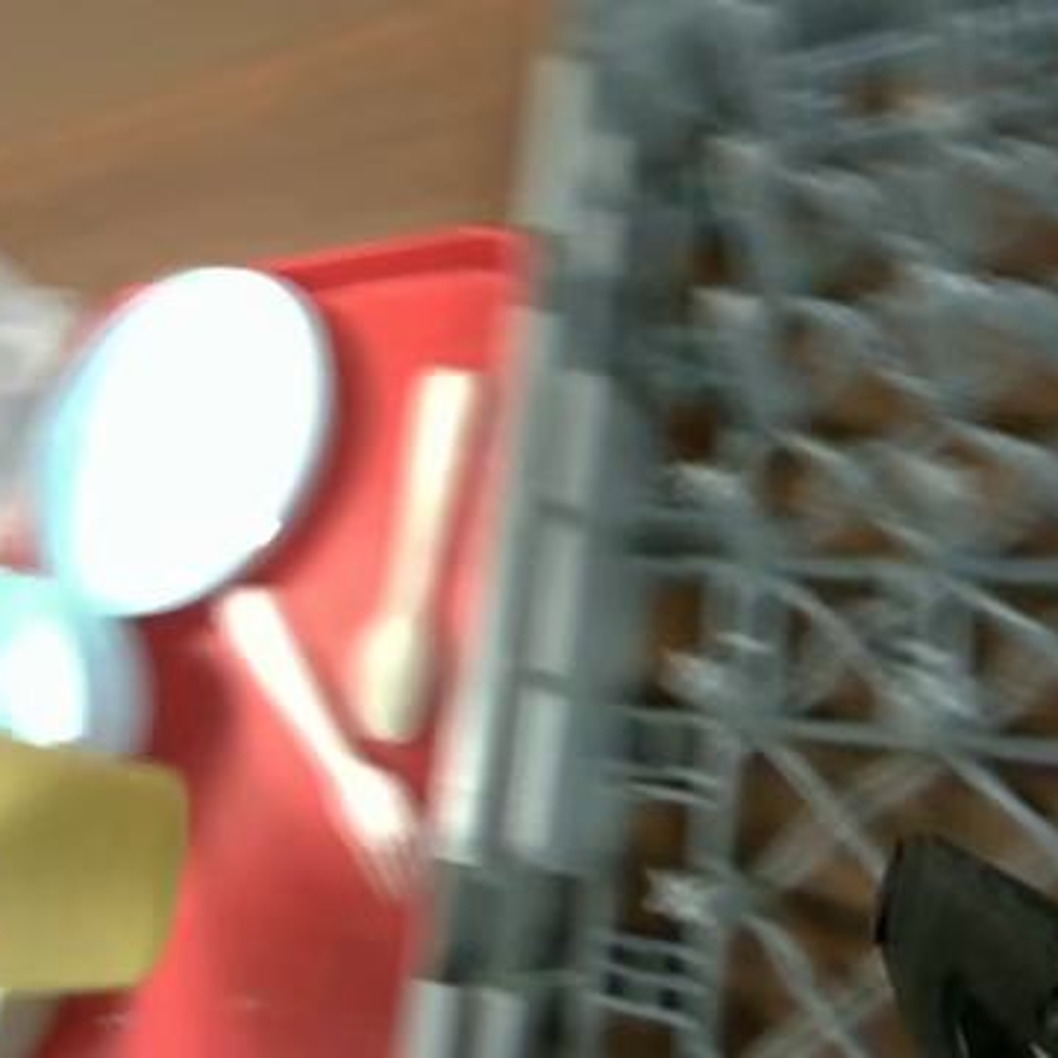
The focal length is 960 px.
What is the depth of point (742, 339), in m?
0.280
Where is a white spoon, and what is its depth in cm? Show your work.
Location: (398, 642)
Opposite edges: (379, 735), (455, 370)
Apparent span = sqrt((455 - 379)**2 + (735 - 370)**2) = 373 px
Physical span ~ 15.6 cm
Distance = focal length * physical span / apparent span = 960 * 15.6 / 373 = 40.2 cm
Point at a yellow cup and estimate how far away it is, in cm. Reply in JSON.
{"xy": [66, 818], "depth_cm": 24.3}
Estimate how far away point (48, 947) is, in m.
0.232
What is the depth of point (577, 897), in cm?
30.1
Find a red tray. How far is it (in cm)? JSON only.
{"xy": [274, 983], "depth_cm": 36.5}
